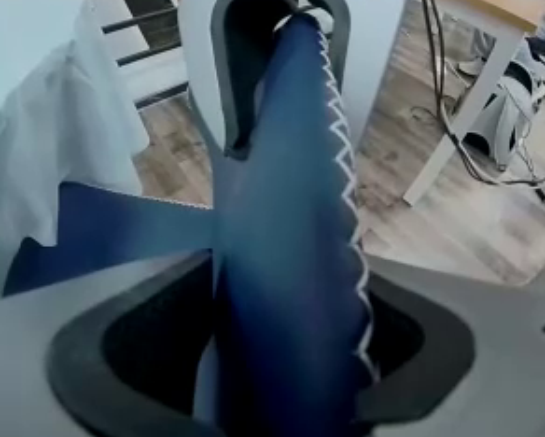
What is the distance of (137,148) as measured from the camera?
1.983 ft

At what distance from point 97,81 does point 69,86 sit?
0.10 m

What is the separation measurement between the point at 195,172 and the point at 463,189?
112.8cm

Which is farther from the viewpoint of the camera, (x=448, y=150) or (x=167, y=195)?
(x=167, y=195)

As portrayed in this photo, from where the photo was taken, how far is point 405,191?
109.8 cm

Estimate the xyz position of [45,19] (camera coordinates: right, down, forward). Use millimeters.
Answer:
(-326, -251, 256)

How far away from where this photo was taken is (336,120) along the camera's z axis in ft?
0.33

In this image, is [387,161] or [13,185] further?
[387,161]

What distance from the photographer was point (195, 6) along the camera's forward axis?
0.330 ft

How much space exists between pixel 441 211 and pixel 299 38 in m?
1.15

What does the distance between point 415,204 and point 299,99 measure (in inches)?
43.58

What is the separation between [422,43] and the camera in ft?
5.89

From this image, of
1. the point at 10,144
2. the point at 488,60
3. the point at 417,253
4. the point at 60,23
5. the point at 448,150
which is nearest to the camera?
the point at 10,144

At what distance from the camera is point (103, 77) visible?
0.38 meters

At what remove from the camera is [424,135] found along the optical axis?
4.153 ft

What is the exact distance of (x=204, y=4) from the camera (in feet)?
0.33

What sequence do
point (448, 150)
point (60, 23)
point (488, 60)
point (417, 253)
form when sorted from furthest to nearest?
point (417, 253)
point (448, 150)
point (488, 60)
point (60, 23)

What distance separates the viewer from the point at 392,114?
52.29 inches

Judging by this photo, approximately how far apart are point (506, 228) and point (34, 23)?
5.095 feet

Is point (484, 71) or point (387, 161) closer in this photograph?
point (484, 71)

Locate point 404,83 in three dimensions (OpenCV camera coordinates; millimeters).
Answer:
(819, -767, 1481)

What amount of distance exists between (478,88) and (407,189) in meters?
0.54

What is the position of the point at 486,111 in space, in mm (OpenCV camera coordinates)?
(979, -409, 1046)
